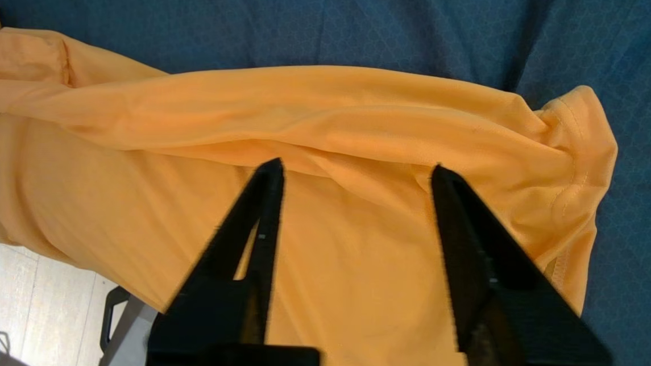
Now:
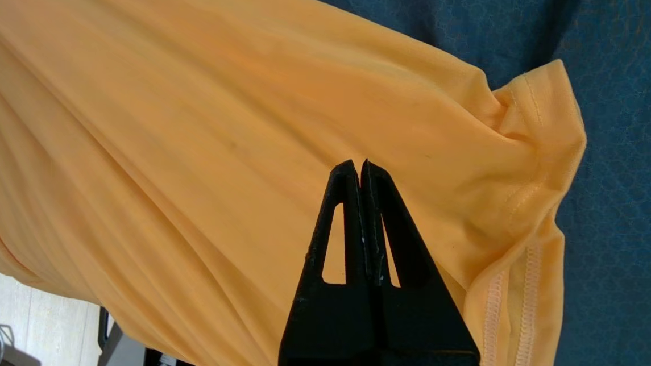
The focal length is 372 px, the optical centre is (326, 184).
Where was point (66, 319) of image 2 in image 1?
[64, 326]
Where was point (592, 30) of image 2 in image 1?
[558, 39]
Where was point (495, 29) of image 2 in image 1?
[481, 38]
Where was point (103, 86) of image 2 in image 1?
[149, 80]
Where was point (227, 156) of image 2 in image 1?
[255, 139]
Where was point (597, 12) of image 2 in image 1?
[561, 25]
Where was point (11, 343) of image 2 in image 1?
[6, 351]
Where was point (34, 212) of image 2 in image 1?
[76, 192]
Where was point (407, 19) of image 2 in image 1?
[409, 28]
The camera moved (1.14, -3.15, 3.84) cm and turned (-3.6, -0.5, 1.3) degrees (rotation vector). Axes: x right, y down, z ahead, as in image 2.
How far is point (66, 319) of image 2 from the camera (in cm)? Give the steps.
In image 1: (64, 326)
Lens distortion: small
Without the rotation = (64, 326) rotated by (3.6, 0.5, -1.3) degrees = (77, 305)
Shift in y = 305 - 319 = -14 px
Pixels from centre = 305 - 184 = 121 px
Depth = (focal length * move down - pixels from centre * move ahead) / shift = (372 * (-3.15) - 121 * 3.84) / (-14) = (-1171.8 - 464.64) / (-14) = -1636.44 / (-14) = 116.9 cm
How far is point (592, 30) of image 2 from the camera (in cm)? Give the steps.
In image 1: (558, 39)
Lens distortion: small
Without the rotation = (558, 39) rotated by (3.6, 0.5, -1.3) degrees = (565, 5)
Shift in x = 565 - 592 = -27 px
Pixels from centre = 565 - 326 = 239 px
Depth = (focal length * move right - pixels from centre * move ahead) / shift = (372 * 1.14 - 239 * 3.84) / (-27) = (424.08 - 917.76) / (-27) = -493.68 / (-27) = 18.3 cm
